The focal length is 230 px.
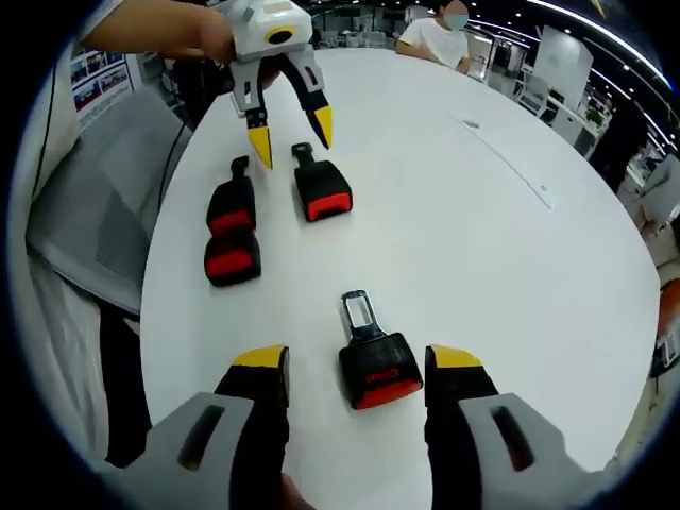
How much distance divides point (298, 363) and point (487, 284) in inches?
7.48

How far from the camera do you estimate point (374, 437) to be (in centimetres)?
12.2

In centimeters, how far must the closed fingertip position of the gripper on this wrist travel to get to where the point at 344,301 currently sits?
5.8

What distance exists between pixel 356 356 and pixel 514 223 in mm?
271

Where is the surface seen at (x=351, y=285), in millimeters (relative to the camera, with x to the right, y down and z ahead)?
(5, 27, 195)

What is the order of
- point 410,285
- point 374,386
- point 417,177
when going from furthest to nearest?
point 417,177 > point 410,285 > point 374,386

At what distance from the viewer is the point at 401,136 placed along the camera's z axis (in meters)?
0.35

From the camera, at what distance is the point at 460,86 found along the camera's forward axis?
60.8 cm

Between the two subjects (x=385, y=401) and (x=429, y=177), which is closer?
(x=385, y=401)

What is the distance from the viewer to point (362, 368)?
5.19 inches

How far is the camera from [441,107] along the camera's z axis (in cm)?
45.3

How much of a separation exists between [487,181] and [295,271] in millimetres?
316

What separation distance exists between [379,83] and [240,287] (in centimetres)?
67.7

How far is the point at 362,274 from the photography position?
20.1 cm

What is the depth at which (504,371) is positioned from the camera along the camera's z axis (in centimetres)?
14.2

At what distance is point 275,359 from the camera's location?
0.09 metres

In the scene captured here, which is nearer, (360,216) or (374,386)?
(374,386)

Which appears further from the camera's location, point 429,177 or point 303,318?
point 429,177

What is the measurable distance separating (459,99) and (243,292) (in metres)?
0.76

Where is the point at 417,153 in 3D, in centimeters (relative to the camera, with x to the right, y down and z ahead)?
(11.4, -16.1, 32.4)

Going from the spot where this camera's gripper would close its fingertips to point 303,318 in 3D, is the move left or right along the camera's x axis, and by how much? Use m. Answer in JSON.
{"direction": "left", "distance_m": 0.039}

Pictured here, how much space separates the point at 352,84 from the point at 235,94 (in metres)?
0.50

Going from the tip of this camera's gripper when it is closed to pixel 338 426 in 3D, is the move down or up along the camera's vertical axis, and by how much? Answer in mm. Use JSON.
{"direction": "down", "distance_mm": 62}

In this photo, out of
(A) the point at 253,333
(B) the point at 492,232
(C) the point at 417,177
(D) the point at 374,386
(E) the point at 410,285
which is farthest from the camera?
(C) the point at 417,177

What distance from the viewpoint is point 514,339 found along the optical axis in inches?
6.22

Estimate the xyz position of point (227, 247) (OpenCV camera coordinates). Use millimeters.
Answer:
(-100, -6, 173)

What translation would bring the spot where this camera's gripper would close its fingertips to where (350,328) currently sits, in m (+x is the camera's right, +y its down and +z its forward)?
(-0.001, -0.002, 0.046)
